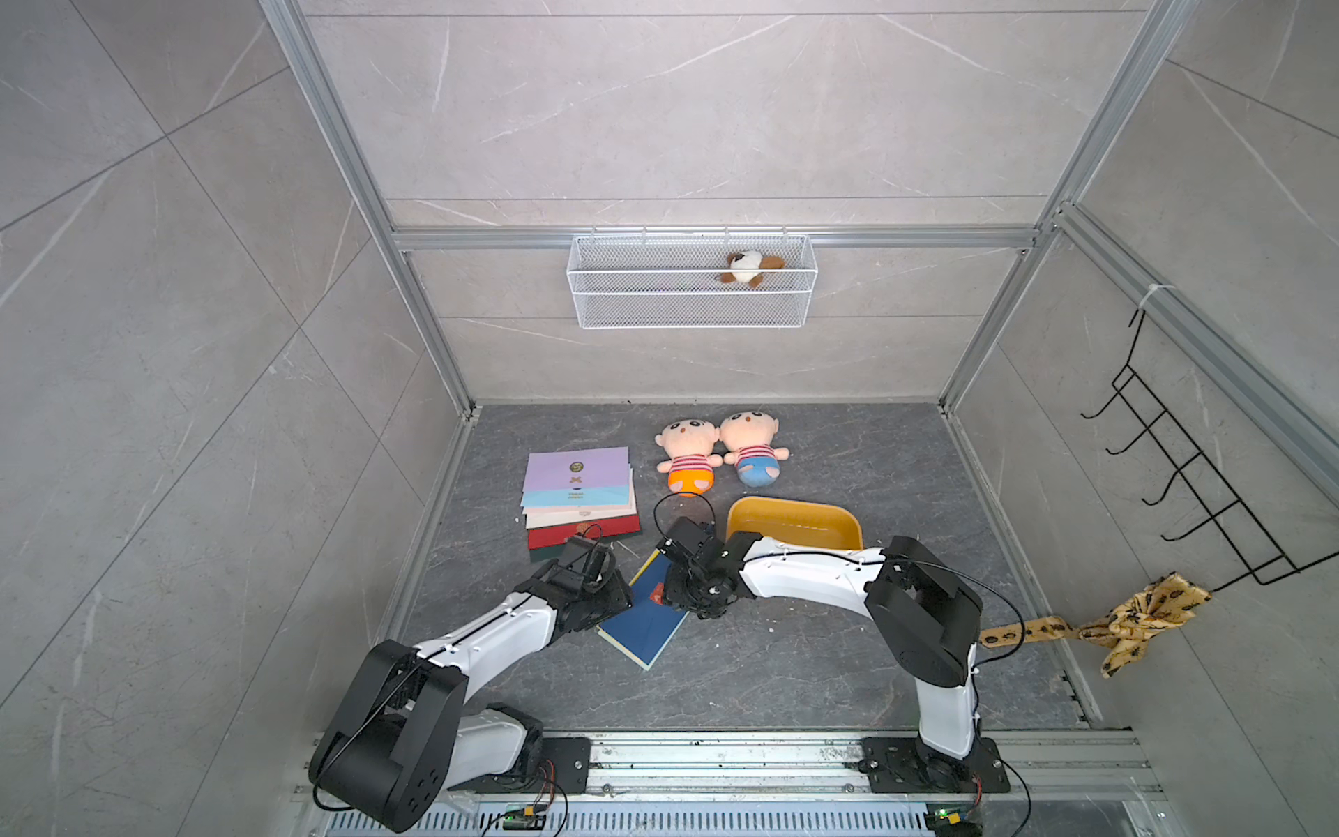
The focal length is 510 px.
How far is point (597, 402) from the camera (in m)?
1.247
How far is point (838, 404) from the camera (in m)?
1.232
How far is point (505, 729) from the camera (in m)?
0.613
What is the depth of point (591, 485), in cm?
106.8
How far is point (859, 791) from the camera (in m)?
0.739
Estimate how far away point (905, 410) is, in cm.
121.8
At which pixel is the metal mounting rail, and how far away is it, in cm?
(630, 769), 76.1 cm
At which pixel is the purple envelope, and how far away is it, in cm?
(588, 466), 110.4 cm
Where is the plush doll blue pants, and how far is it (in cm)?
(749, 436), 106.7 cm
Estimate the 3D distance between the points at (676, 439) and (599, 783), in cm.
60.9
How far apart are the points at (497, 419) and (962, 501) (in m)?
1.043
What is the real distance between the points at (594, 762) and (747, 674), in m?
0.270
